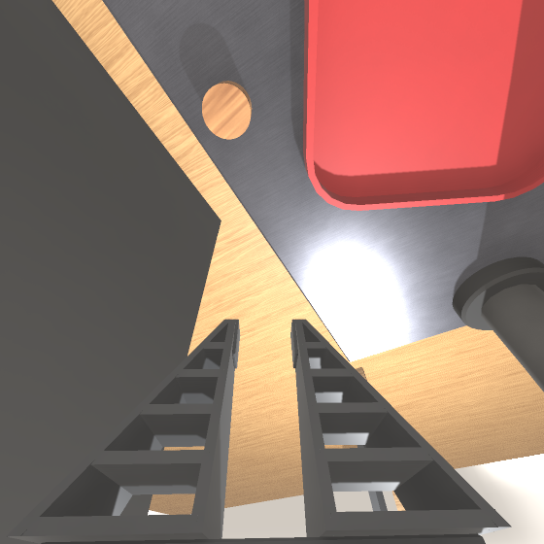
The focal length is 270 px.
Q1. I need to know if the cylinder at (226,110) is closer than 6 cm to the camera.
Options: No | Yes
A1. No

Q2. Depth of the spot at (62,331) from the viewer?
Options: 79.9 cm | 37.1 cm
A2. 37.1 cm

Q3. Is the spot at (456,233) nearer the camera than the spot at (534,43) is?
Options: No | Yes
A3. No

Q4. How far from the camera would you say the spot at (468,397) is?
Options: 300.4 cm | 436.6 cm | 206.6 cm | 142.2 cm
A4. 206.6 cm

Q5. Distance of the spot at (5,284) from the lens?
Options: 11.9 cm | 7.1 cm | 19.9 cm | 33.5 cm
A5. 33.5 cm

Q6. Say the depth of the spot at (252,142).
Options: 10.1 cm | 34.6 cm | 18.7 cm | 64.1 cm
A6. 18.7 cm

